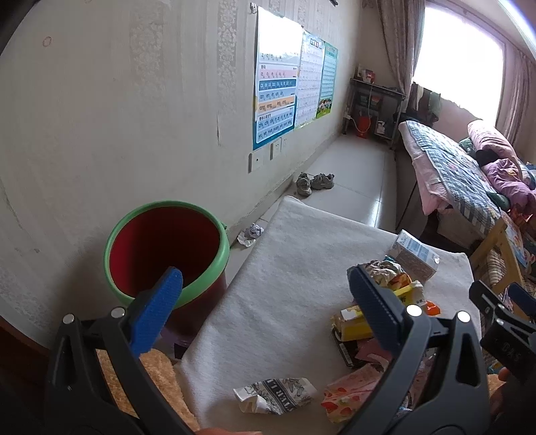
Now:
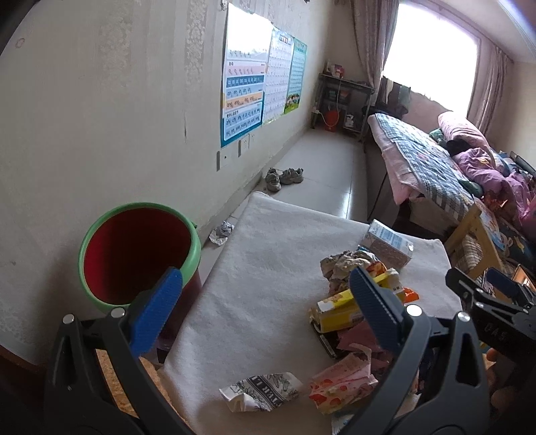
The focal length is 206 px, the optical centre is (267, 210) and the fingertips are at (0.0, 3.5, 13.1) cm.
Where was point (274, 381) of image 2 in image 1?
[288, 386]
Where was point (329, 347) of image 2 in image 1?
[347, 356]
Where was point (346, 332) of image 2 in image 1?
[366, 342]
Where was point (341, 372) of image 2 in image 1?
[356, 382]
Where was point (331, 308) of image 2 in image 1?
[354, 316]
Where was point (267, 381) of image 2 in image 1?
[282, 385]
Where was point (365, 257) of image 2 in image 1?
[391, 268]
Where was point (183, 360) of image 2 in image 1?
[201, 358]
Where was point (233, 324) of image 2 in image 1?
[256, 327]
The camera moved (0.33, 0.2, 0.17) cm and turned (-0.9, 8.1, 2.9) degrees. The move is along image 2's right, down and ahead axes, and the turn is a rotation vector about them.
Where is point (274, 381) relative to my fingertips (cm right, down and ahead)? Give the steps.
In image 1: (288, 386)
Lens distortion: too large to triangulate
Estimated depth ≈ 18.4 cm
Right of the camera ≈ 0.8 cm
Down from the camera ≈ 20.7 cm
From the fingertips = (right, down, depth) - fingertips = (0.8, 20.7, 18.4) - (0.0, 3.5, 13.1) = (0.8, 17.2, 5.3) cm
Would the fingertips close on that exact spot? no
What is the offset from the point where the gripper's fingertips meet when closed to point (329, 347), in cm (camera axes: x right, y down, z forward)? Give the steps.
In image 1: (347, 356)
Lens distortion: too large to triangulate
Estimated depth ≈ 22.3 cm
Right of the camera ≈ 8.3 cm
Down from the camera ≈ 18.5 cm
From the fingertips = (right, down, depth) - fingertips = (8.3, 18.5, 22.3) - (0.0, 3.5, 13.1) = (8.3, 15.0, 9.2) cm
Would the fingertips close on that exact spot? no
